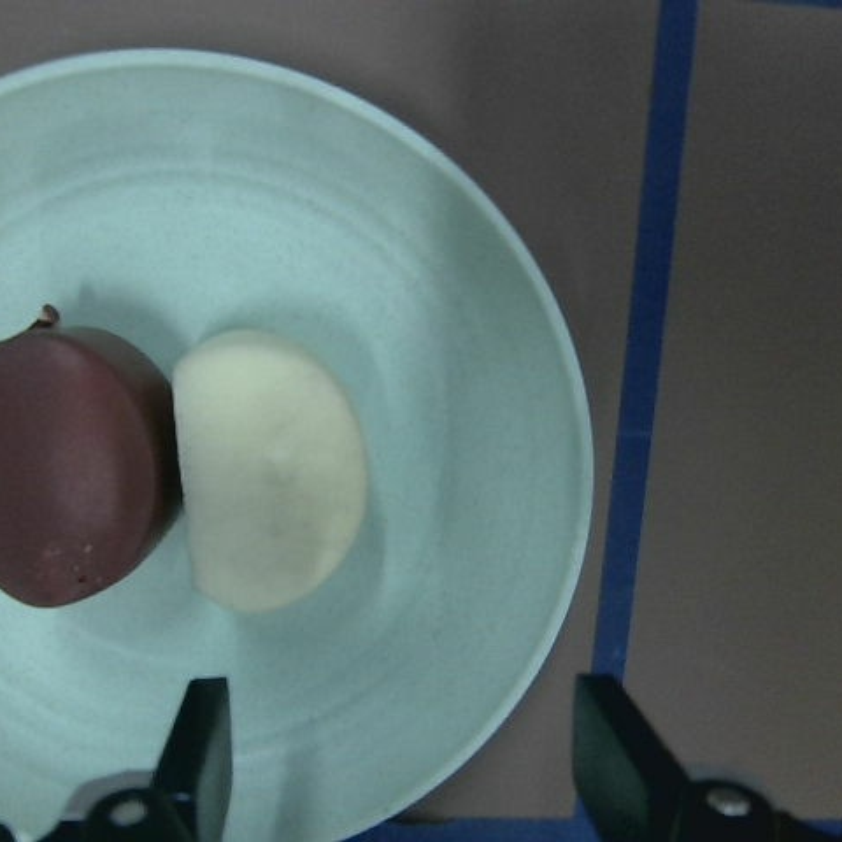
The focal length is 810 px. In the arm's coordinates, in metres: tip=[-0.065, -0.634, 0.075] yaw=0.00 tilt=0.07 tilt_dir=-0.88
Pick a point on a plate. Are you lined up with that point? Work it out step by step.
Plate: at (178, 197)
Spot straight below the gripper: (372, 599)
Offset right in the image ≈ -0.048 m
Offset up in the image ≈ 0.106 m
Image right, in the arm's axes = (cos(yaw), sin(yaw)) = (cos(0.00), sin(0.00)) = (1.000, 0.000)
Image up, in the arm's axes = (-sin(yaw), cos(yaw)) = (0.000, 1.000)
Move = offset right × image right + offset up × image up = -0.048 × (1.000, 0.000) + 0.106 × (0.000, 1.000) = (-0.048, 0.106) m
New position = tip + move = (-0.065, -0.634) + (-0.048, 0.106) = (-0.113, -0.528) m
Length of the move = √((-0.048)² + 0.106²) = 0.116 m
Lined up (within 0.02 m)? 0.116 ≥ 0.02, so no
